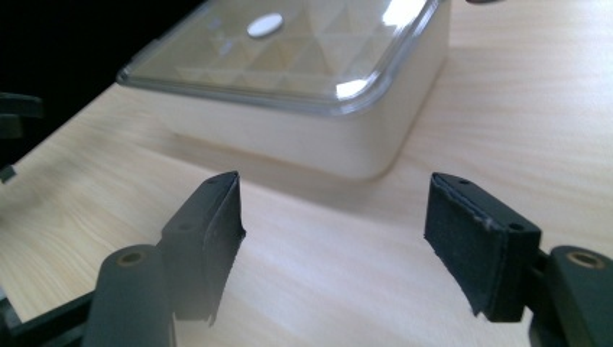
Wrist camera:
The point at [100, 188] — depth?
14.0 inches
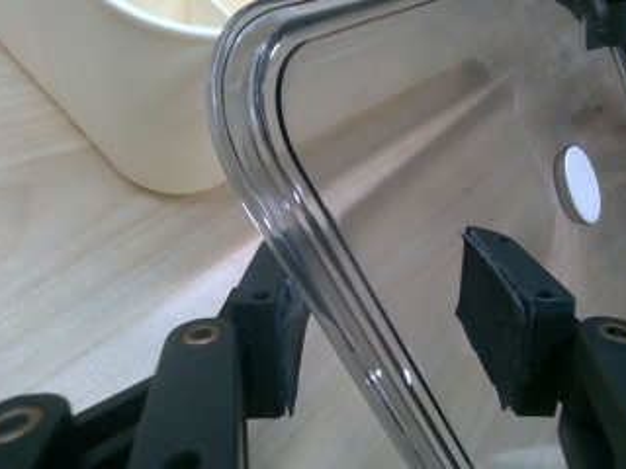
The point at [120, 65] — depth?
4.7 inches
